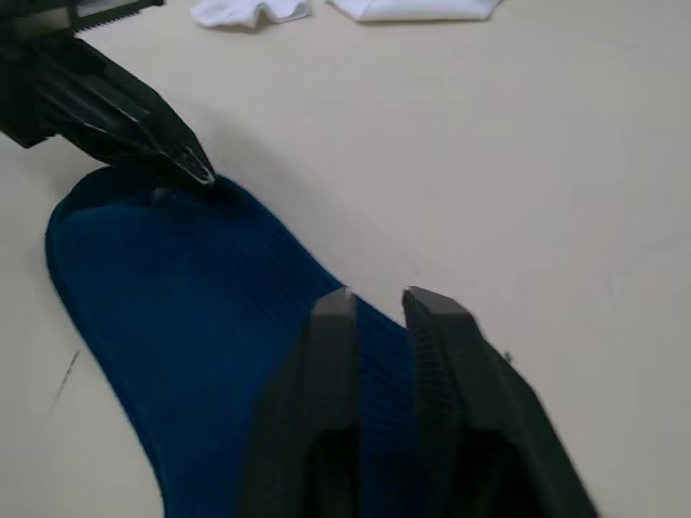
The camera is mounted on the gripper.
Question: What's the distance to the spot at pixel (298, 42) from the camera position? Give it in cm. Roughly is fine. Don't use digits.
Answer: thirty centimetres

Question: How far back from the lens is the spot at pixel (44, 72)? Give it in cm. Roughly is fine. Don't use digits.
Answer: fourteen centimetres

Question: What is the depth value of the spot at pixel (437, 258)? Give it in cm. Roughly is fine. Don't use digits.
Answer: sixteen centimetres

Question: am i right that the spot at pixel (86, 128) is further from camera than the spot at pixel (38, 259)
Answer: nope

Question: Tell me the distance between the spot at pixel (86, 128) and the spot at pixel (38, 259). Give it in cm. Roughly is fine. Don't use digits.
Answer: seven centimetres

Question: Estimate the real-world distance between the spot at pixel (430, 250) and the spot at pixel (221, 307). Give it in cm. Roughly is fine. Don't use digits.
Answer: eight centimetres

